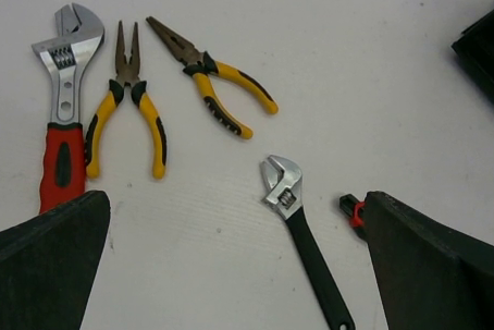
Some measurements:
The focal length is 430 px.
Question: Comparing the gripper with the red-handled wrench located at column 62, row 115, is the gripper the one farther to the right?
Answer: Yes.

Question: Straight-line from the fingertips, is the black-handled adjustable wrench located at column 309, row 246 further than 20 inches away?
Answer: No.

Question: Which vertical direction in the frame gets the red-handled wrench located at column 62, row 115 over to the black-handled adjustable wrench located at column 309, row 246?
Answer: down

